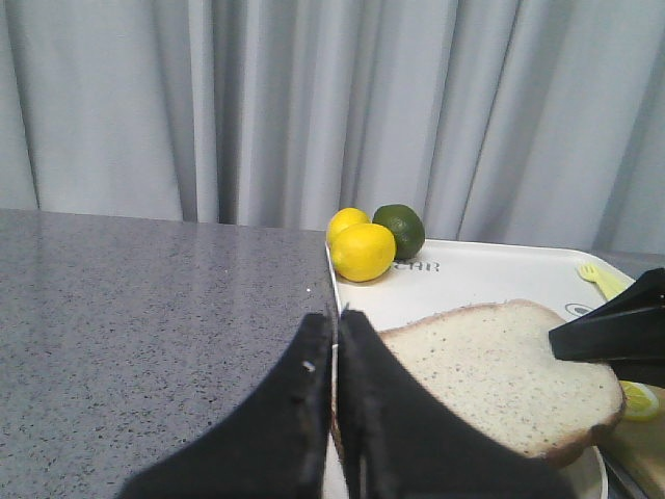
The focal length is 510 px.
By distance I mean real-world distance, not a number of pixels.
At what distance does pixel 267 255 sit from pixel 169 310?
0.171m

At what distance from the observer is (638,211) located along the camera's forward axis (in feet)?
2.634

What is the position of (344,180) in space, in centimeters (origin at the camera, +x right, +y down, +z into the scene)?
(1.6, -6.8, 75.1)

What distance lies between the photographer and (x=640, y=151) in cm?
77.6

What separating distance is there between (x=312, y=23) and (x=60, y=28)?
0.317 meters

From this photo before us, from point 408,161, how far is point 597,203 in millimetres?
302

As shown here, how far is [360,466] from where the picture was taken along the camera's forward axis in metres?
0.078

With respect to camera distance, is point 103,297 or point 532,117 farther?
point 532,117

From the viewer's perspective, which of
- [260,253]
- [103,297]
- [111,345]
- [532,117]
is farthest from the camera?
[532,117]

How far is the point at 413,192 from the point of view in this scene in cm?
73.1

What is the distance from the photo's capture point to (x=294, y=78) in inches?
27.52

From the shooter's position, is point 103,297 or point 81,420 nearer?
point 81,420

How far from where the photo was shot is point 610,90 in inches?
28.57

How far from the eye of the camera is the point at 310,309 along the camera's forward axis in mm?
504

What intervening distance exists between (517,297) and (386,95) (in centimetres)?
32.0

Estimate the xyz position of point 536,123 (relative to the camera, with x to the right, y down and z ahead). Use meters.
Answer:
(0.301, -0.152, 0.758)

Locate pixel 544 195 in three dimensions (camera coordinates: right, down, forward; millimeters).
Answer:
(327, -47, 792)

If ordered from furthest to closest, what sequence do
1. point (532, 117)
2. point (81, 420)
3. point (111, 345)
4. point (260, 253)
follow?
point (532, 117) > point (260, 253) > point (111, 345) > point (81, 420)

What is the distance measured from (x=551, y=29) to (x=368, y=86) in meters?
0.259

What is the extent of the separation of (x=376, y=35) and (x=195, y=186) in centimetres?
32.9

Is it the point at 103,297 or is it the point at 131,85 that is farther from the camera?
the point at 131,85

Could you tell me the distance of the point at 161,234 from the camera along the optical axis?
664 mm

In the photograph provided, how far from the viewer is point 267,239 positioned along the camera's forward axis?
2.236ft
